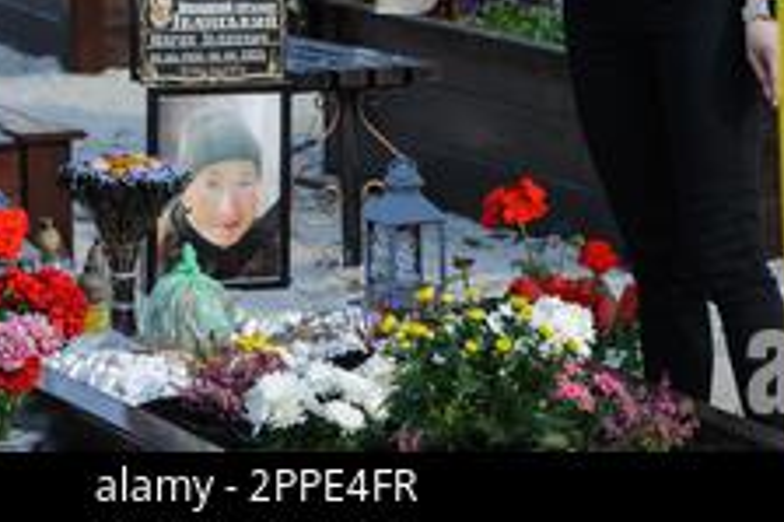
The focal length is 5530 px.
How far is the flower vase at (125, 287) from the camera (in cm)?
1242.1
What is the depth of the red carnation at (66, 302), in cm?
1090.0
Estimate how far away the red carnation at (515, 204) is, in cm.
1194.1
